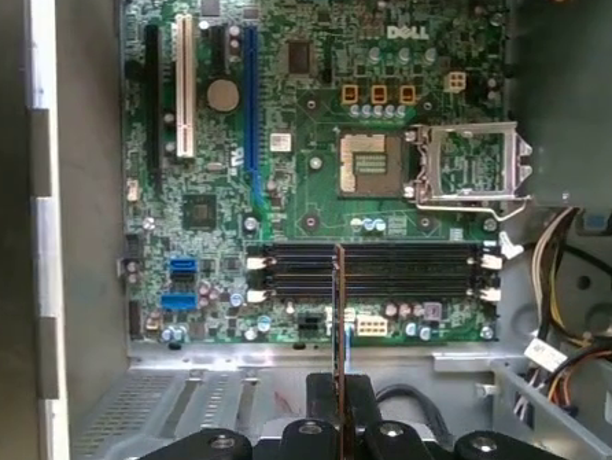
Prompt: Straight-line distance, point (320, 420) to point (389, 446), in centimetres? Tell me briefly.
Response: The straight-line distance between point (320, 420) and point (389, 446) is 2.1 centimeters.

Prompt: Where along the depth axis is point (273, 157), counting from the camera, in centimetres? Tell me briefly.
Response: Point (273, 157) appears at a camera distance of 35.3 centimeters.

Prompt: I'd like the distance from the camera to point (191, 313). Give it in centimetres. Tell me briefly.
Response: The depth of point (191, 313) is 35.7 centimeters.

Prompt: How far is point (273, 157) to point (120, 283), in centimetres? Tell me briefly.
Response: In the real scene, point (273, 157) and point (120, 283) are separated by 12.8 centimeters, point to point.

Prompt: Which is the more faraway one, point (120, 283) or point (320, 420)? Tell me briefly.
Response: Between point (320, 420) and point (120, 283), the one that lies farther from the camera is point (120, 283).

